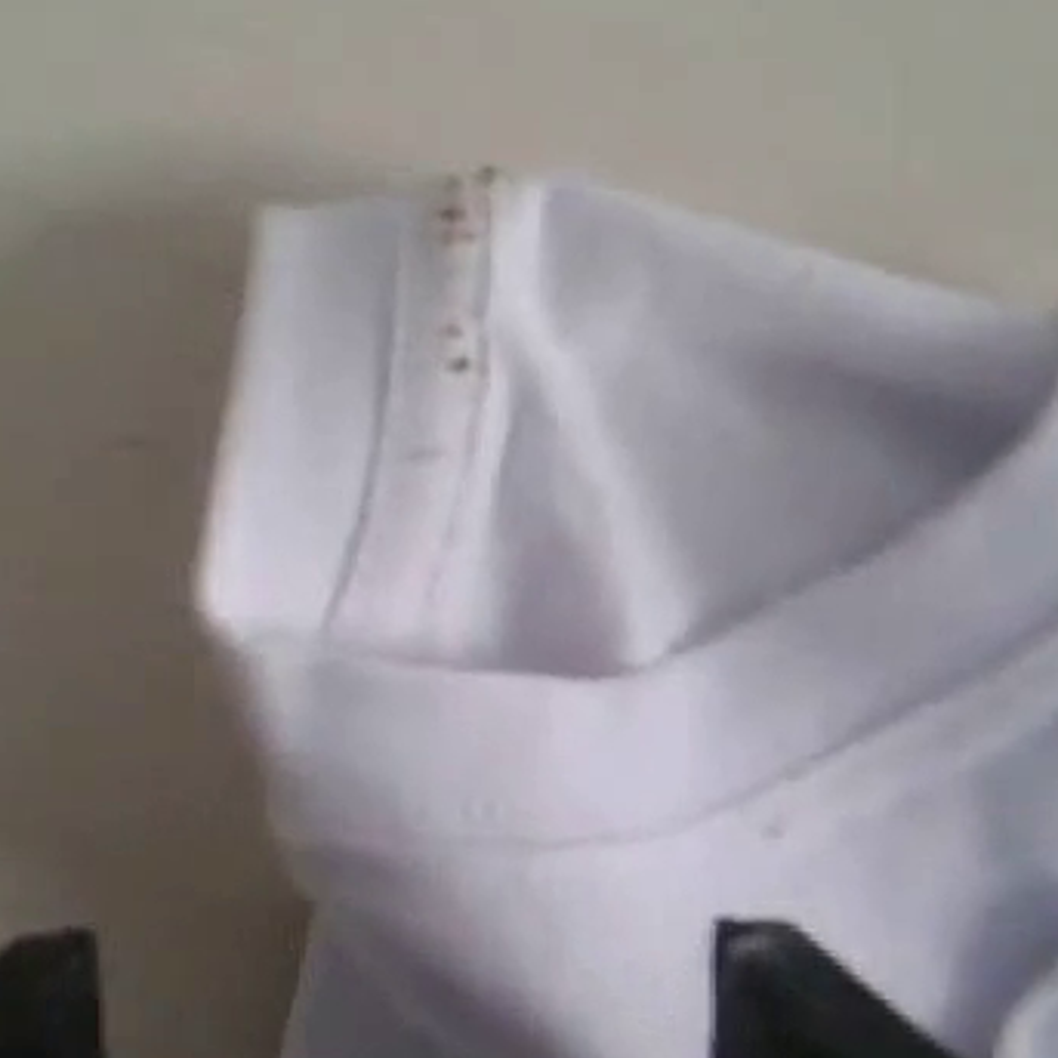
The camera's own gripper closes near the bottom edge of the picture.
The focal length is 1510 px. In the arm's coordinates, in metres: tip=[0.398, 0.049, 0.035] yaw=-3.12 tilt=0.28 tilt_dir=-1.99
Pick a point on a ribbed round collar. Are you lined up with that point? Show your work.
Ribbed round collar: pixel (859, 686)
Spot straight below the gripper: (343, 861)
Gap right in the picture ≈ 0.065 m
Gap up in the picture ≈ 0.018 m
Picture right, in the arm's axes = (cos(yaw), sin(yaw)) = (cos(-3.12), sin(-3.12)) = (-1.000, -0.022)
Picture up, in the arm's axes = (-sin(yaw), cos(yaw)) = (0.022, -1.000)
Move = gap right × picture right + gap up × picture up = 0.065 × (-1.000, -0.022) + 0.018 × (0.022, -1.000) = (-0.065, -0.019) m
Goal = tip + move = (0.398, 0.049) + (-0.065, -0.019) = (0.333, 0.030) m
Length of the move = √((-0.065)² + (-0.019)²) = 0.068 m
Lined up (within 0.02 m)? 0.068 ≥ 0.02, so no
